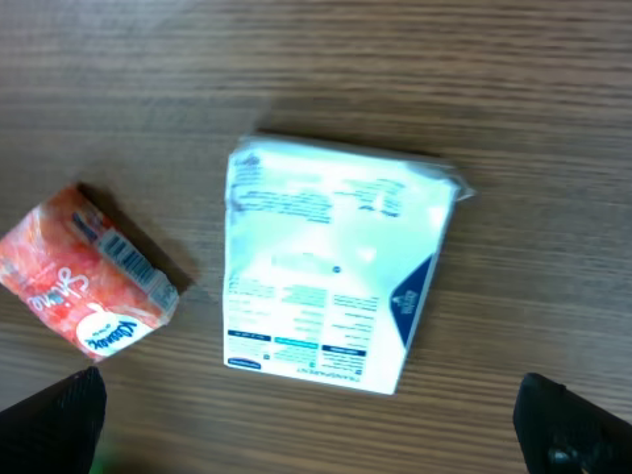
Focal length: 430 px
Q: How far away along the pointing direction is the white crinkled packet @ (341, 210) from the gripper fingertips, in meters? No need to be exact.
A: 0.07m
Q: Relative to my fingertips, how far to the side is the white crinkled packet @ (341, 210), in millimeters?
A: 11mm to the right
